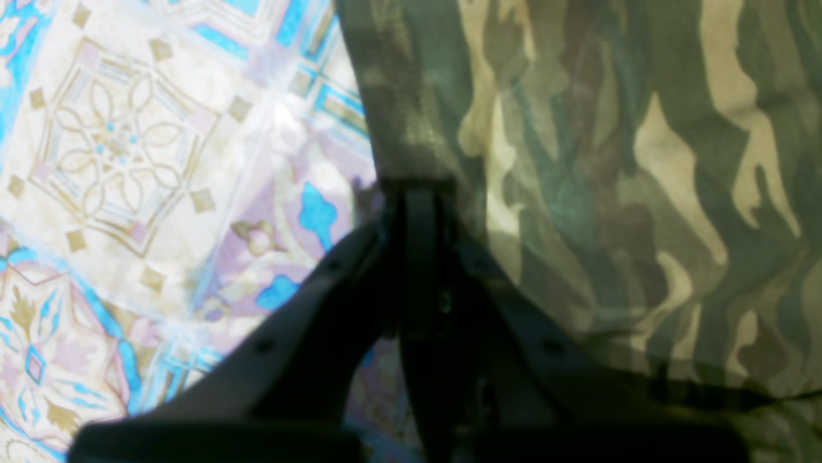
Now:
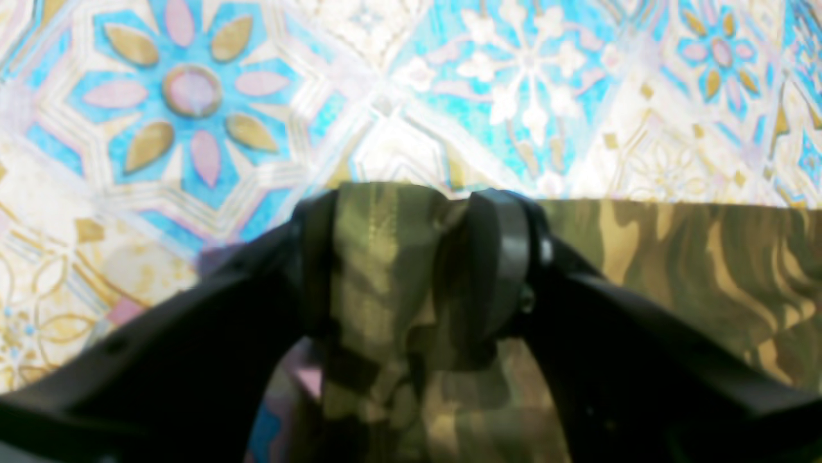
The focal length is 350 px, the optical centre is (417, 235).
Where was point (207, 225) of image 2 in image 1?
[246, 29]
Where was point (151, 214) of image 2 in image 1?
[201, 25]
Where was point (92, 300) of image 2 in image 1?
[173, 107]
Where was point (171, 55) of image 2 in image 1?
out of view
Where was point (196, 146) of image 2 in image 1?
out of view
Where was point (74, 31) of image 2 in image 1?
out of view
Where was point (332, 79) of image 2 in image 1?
out of view
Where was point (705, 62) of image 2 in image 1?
out of view
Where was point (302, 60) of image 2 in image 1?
out of view
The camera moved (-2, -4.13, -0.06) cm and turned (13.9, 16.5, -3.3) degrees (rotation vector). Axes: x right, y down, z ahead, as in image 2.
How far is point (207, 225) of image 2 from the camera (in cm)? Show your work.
Match in image 1: (246, 29)
Lens distortion: small
Without the rotation = (246, 29) rotated by (-13.9, -16.5, 3.3) degrees = (140, 91)
Parallax in y = 91 − 225 = -134 px
Pixels from centre = 91 − 235 = -144 px
Depth = (focal length × move down − pixels from centre × move ahead) / parallax = (350 × (-4.13) − (-144) × (-0.06)) / (-134) = (-1445.5 − 8.64) / (-134) = -1454.14 / (-134) = 10.9 cm
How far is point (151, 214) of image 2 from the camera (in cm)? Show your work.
Match in image 1: (201, 25)
Lens distortion: small
Without the rotation = (201, 25) rotated by (-13.9, -16.5, 3.3) degrees = (83, 77)
Parallax in y = 77 − 214 = -137 px
Pixels from centre = 77 − 235 = -158 px
Depth = (focal length × move down − pixels from centre × move ahead) / parallax = (350 × (-4.13) − (-158) × (-0.06)) / (-137) = (-1445.5 − 9.48) / (-137) = -1454.98 / (-137) = 10.6 cm
